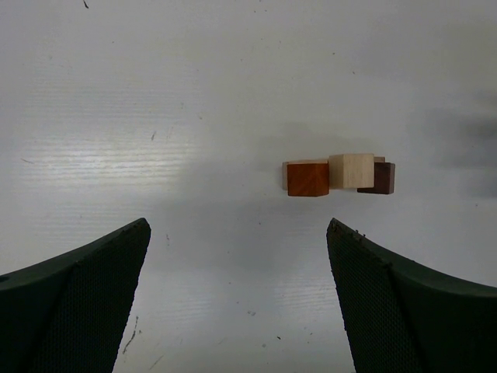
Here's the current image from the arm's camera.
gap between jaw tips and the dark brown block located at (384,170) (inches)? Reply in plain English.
The gap from the gripper tips to the dark brown block located at (384,170) is around 7.5 in.
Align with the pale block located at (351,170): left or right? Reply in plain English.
With the gripper as reference, the pale block located at (351,170) sits to the right.
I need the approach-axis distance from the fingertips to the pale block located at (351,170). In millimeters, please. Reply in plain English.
Measured along the approach axis, the fingertips are short of the pale block located at (351,170) by 98 mm.
